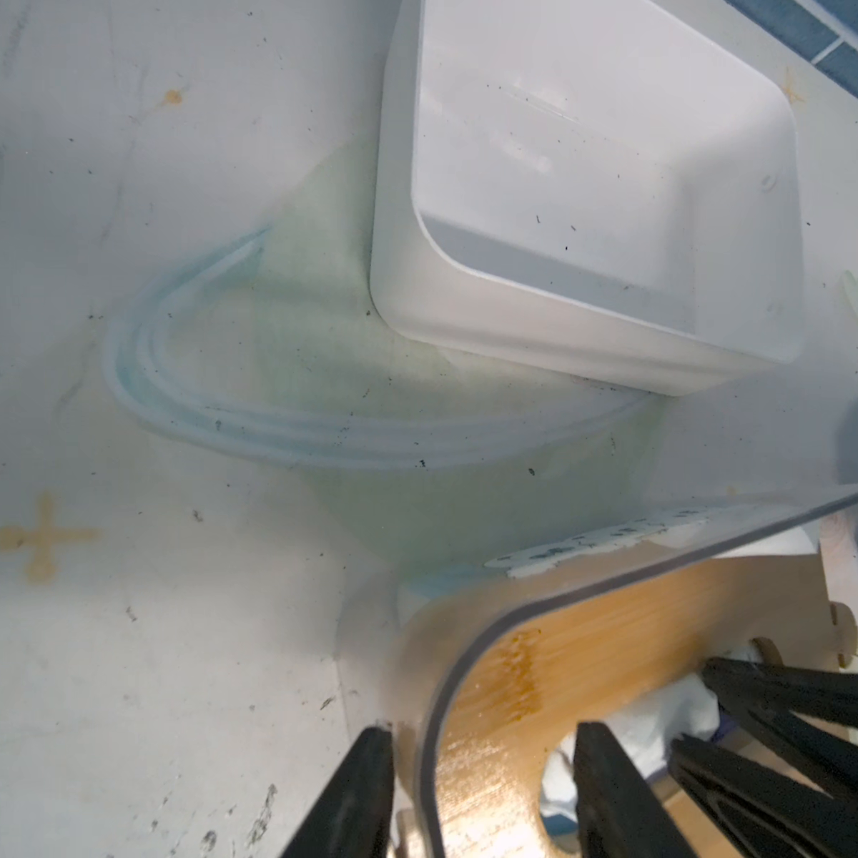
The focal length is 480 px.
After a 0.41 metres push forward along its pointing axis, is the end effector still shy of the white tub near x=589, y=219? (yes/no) no
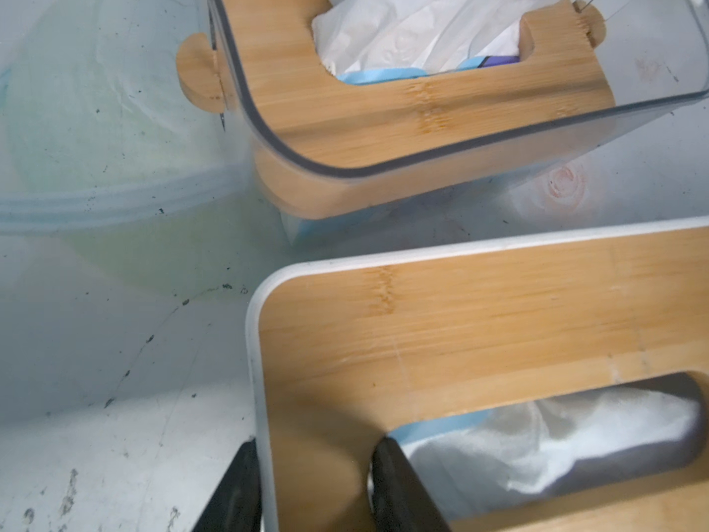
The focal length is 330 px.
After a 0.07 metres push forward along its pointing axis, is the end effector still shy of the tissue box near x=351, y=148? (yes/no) no
